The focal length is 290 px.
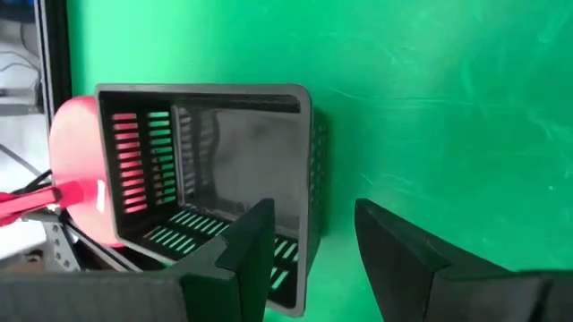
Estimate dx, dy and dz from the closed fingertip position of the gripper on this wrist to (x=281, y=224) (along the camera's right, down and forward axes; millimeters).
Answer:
(-15, 22, 88)

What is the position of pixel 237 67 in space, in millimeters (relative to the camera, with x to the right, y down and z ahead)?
(-34, -65, 193)

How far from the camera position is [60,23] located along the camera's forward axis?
277 millimetres

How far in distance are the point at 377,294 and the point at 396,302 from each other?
0.01 m

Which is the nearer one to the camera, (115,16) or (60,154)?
(115,16)

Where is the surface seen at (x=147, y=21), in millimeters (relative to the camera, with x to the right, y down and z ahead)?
(-110, -111, 224)

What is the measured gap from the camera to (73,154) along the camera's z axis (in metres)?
0.26

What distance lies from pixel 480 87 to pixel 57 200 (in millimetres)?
330

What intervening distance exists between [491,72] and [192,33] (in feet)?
0.61

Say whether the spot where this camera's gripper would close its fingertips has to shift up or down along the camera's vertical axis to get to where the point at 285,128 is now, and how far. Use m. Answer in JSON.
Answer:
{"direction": "up", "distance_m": 0.042}

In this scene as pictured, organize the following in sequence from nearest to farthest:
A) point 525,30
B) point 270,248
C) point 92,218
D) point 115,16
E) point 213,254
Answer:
point 213,254, point 270,248, point 525,30, point 115,16, point 92,218

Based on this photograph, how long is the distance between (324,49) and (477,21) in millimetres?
73

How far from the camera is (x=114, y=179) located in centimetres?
20.2

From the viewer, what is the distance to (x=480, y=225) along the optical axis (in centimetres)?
14.4

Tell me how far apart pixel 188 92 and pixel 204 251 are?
106 mm

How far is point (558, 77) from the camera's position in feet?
0.39

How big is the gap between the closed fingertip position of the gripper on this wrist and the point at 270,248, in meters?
0.03

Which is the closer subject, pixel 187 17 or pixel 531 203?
pixel 531 203

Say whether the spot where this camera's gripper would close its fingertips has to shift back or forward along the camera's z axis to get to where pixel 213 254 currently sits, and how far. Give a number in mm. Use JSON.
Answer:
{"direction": "back", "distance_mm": 44}

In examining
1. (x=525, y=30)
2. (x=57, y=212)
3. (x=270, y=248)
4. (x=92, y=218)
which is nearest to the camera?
(x=270, y=248)

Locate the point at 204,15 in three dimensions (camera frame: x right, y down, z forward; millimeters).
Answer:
(-58, -102, 198)

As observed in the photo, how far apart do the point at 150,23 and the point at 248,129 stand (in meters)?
0.12

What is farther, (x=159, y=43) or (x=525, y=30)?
(x=159, y=43)

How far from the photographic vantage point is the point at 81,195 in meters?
0.27

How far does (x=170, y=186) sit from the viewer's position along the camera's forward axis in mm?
235

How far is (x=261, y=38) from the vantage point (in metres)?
0.18

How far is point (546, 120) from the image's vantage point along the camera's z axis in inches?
4.87
